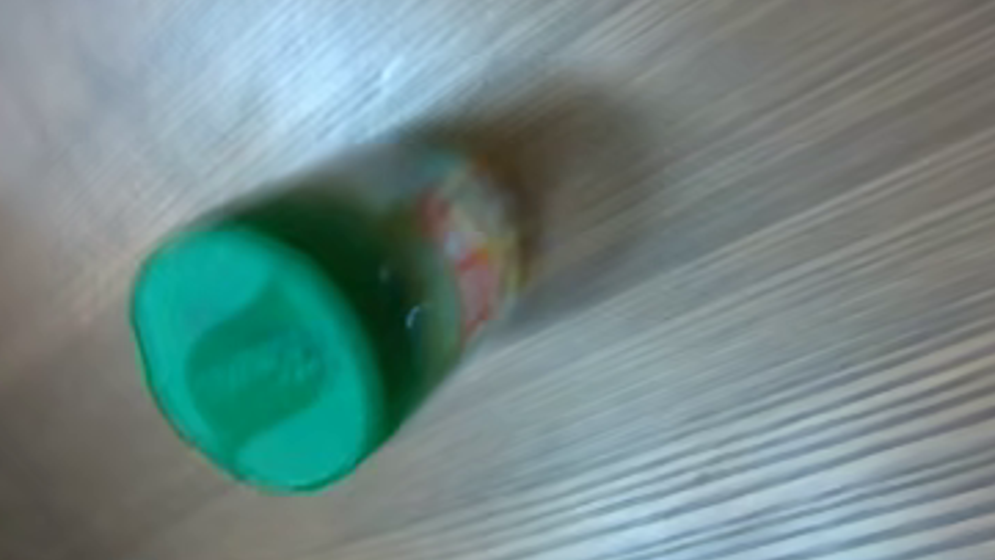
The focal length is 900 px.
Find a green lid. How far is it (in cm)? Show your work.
Location: (249, 329)
Opposite edges: (164, 245), (347, 470)
Apparent span = √((347 - 164)² + (470 - 245)²) = 290 px
Real span ≈ 6.1 cm
Depth = focal length × real span / apparent span = 900 × 6.1 / 290 = 18.9 cm
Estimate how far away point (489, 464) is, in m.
0.290
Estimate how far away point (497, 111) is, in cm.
24.2
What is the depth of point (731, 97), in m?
0.217
